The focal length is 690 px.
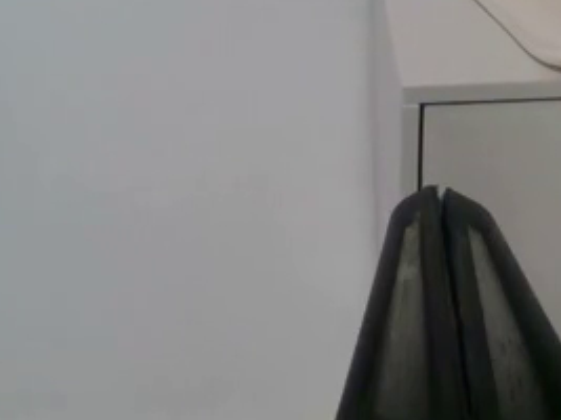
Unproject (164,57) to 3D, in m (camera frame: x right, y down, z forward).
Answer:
(-0.111, -0.150, 0.705)

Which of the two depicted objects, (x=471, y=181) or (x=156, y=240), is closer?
(x=471, y=181)

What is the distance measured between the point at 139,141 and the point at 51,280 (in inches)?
9.24

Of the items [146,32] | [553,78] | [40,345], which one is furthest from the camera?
[40,345]

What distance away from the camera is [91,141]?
761mm

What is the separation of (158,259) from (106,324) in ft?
0.444

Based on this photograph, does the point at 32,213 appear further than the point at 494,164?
Yes

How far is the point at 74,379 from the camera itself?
3.219 ft

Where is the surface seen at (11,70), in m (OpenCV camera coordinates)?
(-0.261, -0.136, 0.721)

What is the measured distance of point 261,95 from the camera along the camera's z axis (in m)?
0.720

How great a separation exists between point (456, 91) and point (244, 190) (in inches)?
17.34

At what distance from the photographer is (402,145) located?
0.386 metres

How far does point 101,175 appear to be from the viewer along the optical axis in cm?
78.5

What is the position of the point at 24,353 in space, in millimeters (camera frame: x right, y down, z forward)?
(-336, 193, 951)

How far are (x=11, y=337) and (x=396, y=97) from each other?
2.355 ft

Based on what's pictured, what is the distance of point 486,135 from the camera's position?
1.258ft

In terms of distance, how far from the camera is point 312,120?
73.1 cm

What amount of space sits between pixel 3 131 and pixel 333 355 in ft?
1.607

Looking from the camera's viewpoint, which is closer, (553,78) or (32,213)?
(553,78)

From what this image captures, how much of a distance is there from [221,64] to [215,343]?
39.9 cm

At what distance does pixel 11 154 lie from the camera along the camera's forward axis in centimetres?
77.3

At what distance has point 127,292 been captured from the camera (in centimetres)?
88.4

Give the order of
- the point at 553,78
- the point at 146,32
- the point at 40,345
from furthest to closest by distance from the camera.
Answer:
the point at 40,345
the point at 146,32
the point at 553,78
